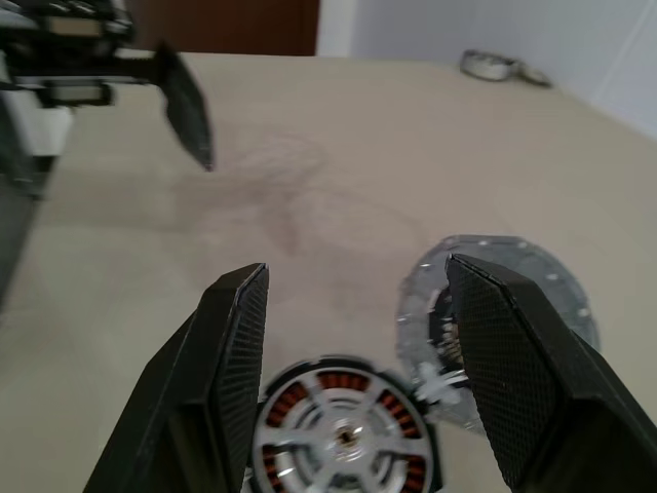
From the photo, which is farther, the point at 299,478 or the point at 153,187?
the point at 153,187

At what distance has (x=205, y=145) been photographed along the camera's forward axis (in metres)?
0.209

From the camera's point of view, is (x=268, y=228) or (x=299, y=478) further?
(x=268, y=228)

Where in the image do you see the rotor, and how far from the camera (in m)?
(344, 437), 0.186 m

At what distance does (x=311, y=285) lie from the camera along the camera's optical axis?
0.935 ft

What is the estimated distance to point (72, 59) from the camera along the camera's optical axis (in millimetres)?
209

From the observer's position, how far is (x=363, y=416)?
193 mm

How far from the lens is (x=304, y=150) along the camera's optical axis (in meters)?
0.431

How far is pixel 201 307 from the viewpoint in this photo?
75mm

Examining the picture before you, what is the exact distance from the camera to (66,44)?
201 mm

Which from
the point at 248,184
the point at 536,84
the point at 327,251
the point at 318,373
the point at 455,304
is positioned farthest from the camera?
the point at 536,84

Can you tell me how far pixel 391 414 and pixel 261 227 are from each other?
0.604 ft

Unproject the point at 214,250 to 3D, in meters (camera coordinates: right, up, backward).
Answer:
(-0.082, -0.004, -0.301)

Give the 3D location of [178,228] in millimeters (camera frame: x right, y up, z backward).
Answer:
(-114, 13, -315)

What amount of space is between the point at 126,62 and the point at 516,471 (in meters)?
0.252

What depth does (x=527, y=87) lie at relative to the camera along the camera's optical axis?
2.568 feet

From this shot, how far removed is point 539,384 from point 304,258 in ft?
0.808

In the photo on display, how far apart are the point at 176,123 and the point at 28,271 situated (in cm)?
15.6
